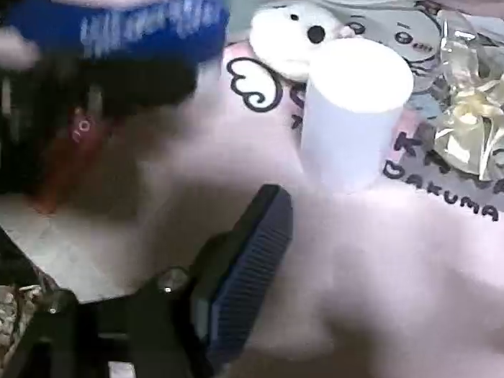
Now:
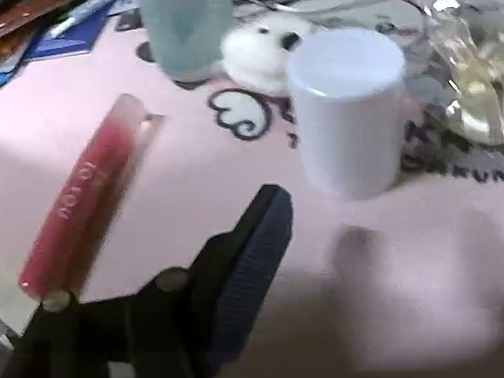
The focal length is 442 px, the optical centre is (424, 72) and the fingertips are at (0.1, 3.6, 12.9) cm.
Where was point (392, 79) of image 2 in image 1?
[399, 105]
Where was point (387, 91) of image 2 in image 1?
[390, 111]
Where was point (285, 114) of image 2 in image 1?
[294, 96]
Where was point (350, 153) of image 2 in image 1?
[343, 153]
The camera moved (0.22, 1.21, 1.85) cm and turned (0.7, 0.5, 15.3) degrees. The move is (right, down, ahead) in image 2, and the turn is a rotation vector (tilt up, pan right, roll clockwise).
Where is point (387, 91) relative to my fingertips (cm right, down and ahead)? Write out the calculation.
In image 1: (390, 111)
Lens distortion: small
With the camera's turn undone = (390, 111) rotated by (-0.7, -0.5, -15.3) degrees = (398, 125)
Shift in y = 125 - 91 = 34 px
Pixels from centre = 125 - 72 = 53 px
Depth = (focal length * move down - pixels from centre * move ahead) / shift = (442 * 1.21 - 53 * 1.85) / 34 = (534.82 - 98.05) / 34 = 436.77 / 34 = 12.8 cm
Right of the camera = (x - centre x) * depth / focal length = (387 - 424) * 12.8 / 442 = -1.1 cm
Down from the camera = (y - centre y) * depth / focal length = (91 - 72) * 12.8 / 442 = 0.6 cm
From the fingertips = (right, down, depth) - fingertips = (-1.1, 0.6, 12.8) - (0.1, 3.6, 12.9) = (-1.2, -3.0, -0.1) cm
If I closed now, would that point be between the fingertips? no
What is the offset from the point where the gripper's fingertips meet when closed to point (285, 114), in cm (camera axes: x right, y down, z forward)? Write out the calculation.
In image 1: (294, 96)
Lens distortion: small
With the camera's turn undone = (294, 96) rotated by (-0.7, -0.5, -15.3) degrees = (301, 136)
Shift in y = 136 - 114 = 22 px
Pixels from centre = 136 - 72 = 64 px
Depth = (focal length * move down - pixels from centre * move ahead) / shift = (442 * 1.21 - 64 * 1.85) / 22 = (534.82 - 118.4) / 22 = 416.42 / 22 = 18.9 cm
Right of the camera ≈ -6.2 cm
Down from the camera ≈ 1.8 cm
From the fingertips = (right, down, depth) - fingertips = (-6.2, 1.8, 18.9) - (0.1, 3.6, 12.9) = (-6.3, -1.8, 6.0) cm
If I closed now, would that point be between the fingertips? no
